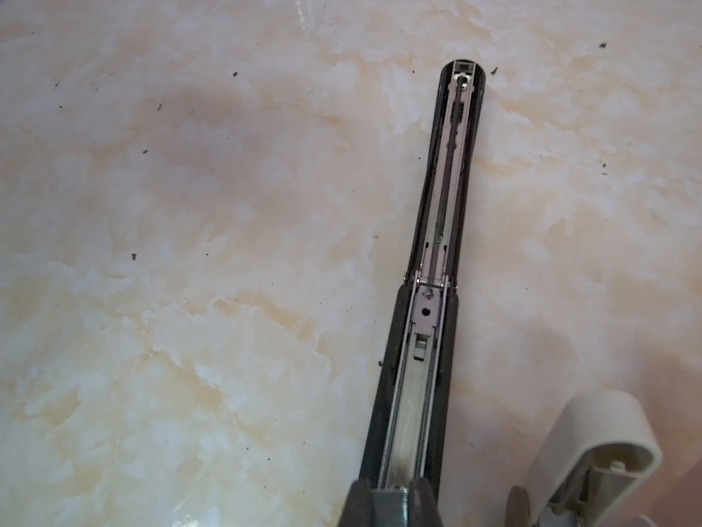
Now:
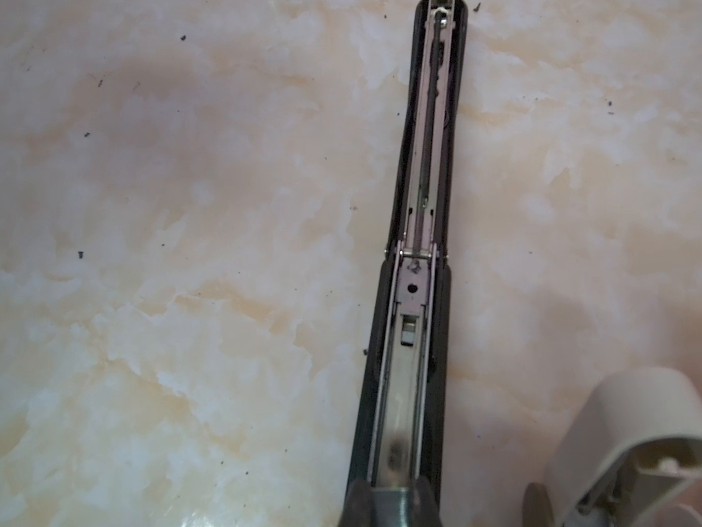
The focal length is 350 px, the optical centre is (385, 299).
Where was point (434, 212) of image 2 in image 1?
[447, 247]
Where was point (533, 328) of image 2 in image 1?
[525, 355]
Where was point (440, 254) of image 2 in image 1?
[451, 284]
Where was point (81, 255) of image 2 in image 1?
[134, 257]
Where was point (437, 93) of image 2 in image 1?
[456, 146]
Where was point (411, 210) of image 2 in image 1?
[427, 244]
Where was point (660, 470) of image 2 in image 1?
[611, 470]
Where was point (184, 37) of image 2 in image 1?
[236, 73]
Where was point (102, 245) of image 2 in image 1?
[153, 250]
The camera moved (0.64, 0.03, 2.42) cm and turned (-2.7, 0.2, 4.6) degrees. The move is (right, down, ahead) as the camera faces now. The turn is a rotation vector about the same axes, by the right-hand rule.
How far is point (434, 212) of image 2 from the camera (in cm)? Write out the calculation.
In image 1: (447, 247)
Lens distortion: small
With the camera's turn undone = (447, 247) rotated by (2.7, -0.2, -4.6) degrees = (441, 225)
Shift in y = 225 - 212 = 13 px
Pixels from centre = 225 - 299 = -74 px
Depth = (focal length * move down - pixels from centre * move ahead) / shift = (350 * 0.03 - (-74) * 2.42) / 13 = (10.5 - (-179.08)) / 13 = 189.58 / 13 = 14.6 cm
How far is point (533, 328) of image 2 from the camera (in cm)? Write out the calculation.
In image 1: (525, 355)
Lens distortion: small
With the camera's turn undone = (525, 355) rotated by (2.7, -0.2, -4.6) degrees = (526, 327)
Shift in x = 526 - 533 = -7 px, too small to triangulate
Depth ~ 15.0 cm
